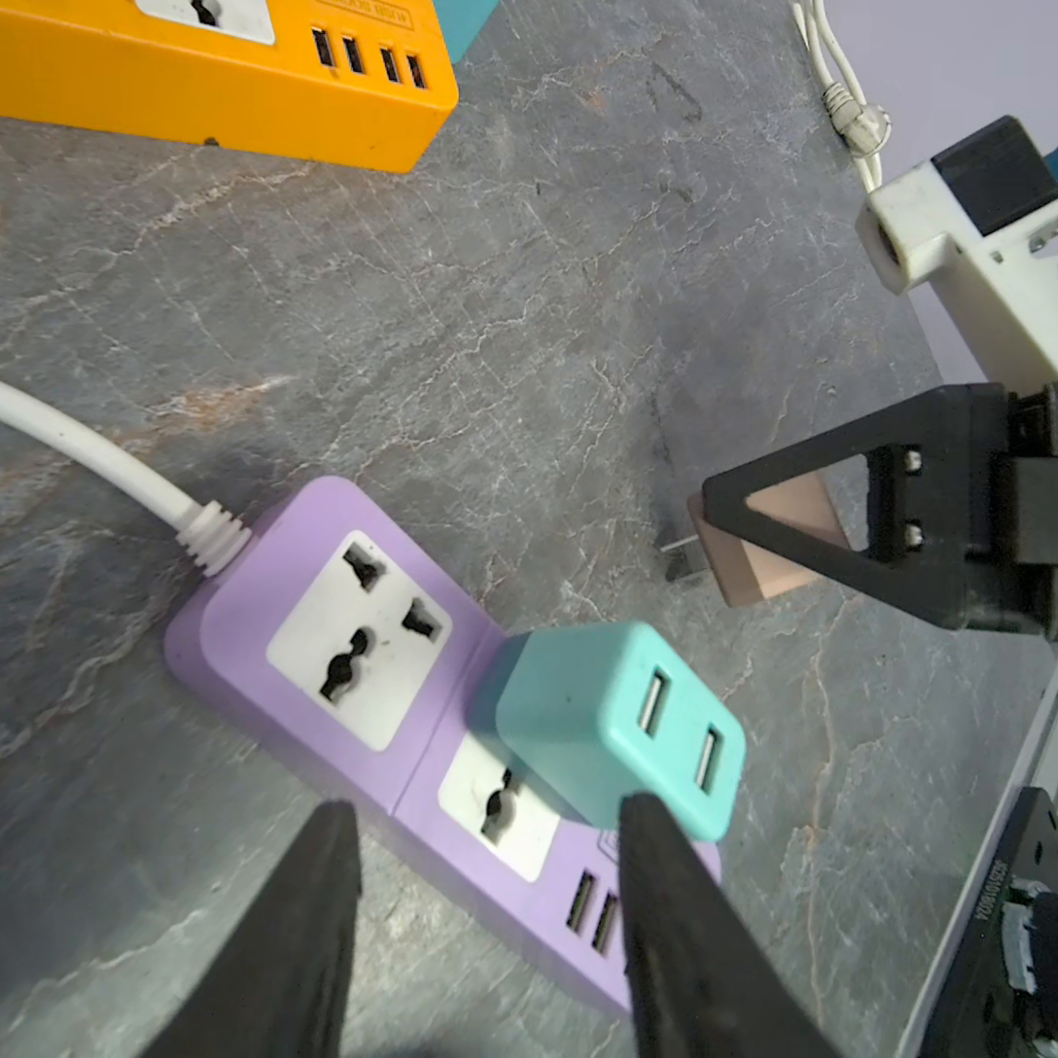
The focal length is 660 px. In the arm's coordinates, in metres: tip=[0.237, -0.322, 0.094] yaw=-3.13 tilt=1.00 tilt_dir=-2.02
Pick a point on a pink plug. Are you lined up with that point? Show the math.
Pink plug: pixel (756, 578)
Spot straight below the gripper: (276, 808)
Offset right in the picture ≈ 0.150 m
Offset up in the picture ≈ 0.062 m
Picture right, in the arm's axes = (cos(yaw), sin(yaw)) = (cos(-3.13), sin(-3.13)) = (-1.000, -0.012)
Picture up, in the arm's axes = (-sin(yaw), cos(yaw)) = (0.012, -1.000)
Move = offset right × picture right + offset up × picture up = 0.150 × (-1.000, -0.012) + 0.062 × (0.012, -1.000) = (-0.149, -0.064) m
New position = tip + move = (0.237, -0.322) + (-0.149, -0.064) = (0.088, -0.386) m
Distance to move = √((-0.149)² + (-0.064)²) = 0.162 m
Lined up (within 0.02 m)? 0.162 ≥ 0.02, so no
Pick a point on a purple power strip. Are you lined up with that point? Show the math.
Purple power strip: pixel (340, 599)
Spot straight below the gripper: (276, 808)
Offset right in the picture ≈ -0.002 m
Offset up in the picture ≈ 0.040 m
Picture right, in the arm's axes = (cos(yaw), sin(yaw)) = (cos(-3.13), sin(-3.13)) = (-1.000, -0.012)
Picture up, in the arm's axes = (-sin(yaw), cos(yaw)) = (0.012, -1.000)
Move = offset right × picture right + offset up × picture up = -0.002 × (-1.000, -0.012) + 0.040 × (0.012, -1.000) = (0.002, -0.040) m
New position = tip + move = (0.237, -0.322) + (0.002, -0.040) = (0.239, -0.362) m
Distance to move = √(0.002² + (-0.040)²) = 0.040 m
Lined up (within 0.02 m)? 0.040 ≥ 0.02, so no
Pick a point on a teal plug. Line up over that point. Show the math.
Teal plug: pixel (613, 730)
Spot straight below the gripper: (276, 808)
Offset right in the picture ≈ 0.034 m
Offset up in the picture ≈ 0.014 m
Picture right, in the arm's axes = (cos(yaw), sin(yaw)) = (cos(-3.13), sin(-3.13)) = (-1.000, -0.012)
Picture up, in the arm's axes = (-sin(yaw), cos(yaw)) = (0.012, -1.000)
Move = offset right × picture right + offset up × picture up = 0.034 × (-1.000, -0.012) + 0.014 × (0.012, -1.000) = (-0.034, -0.014) m
New position = tip + move = (0.237, -0.322) + (-0.034, -0.014) = (0.203, -0.336) m
Distance to move = √((-0.034)² + (-0.014)²) = 0.037 m
Lined up before the move (within 0.02 m)? 0.037 ≥ 0.02, so no
